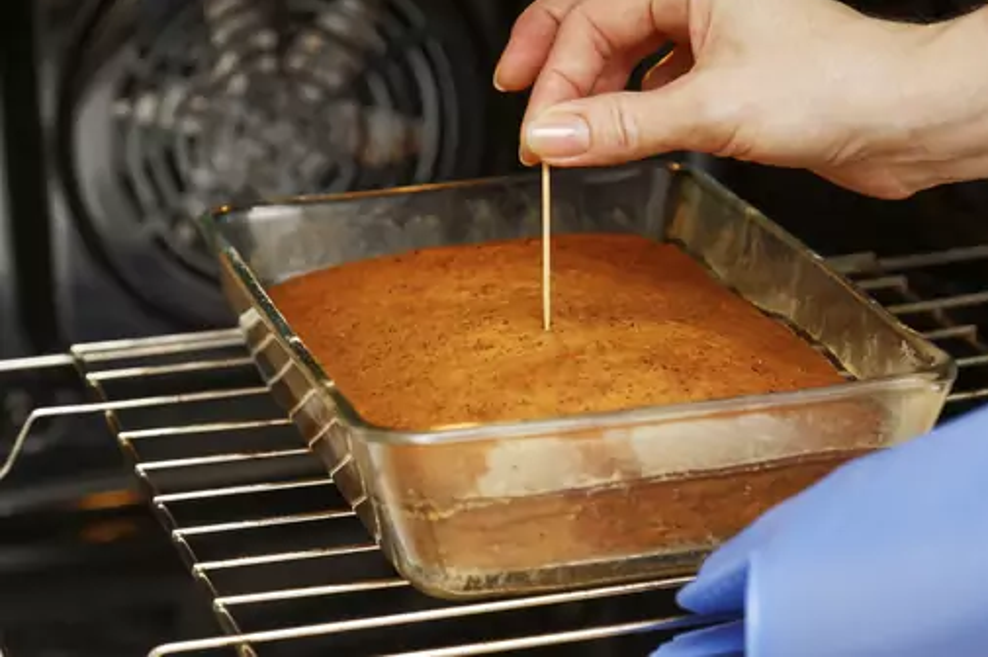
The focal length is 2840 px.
[INFO] closer one (the oven fan cover seen at <259, 92>, the glass baking dish seen at <607, 456>): the glass baking dish
[INFO] the wooden toothpick seen at <546, 247> to the glass baking dish seen at <607, 456> straight line: 14 cm
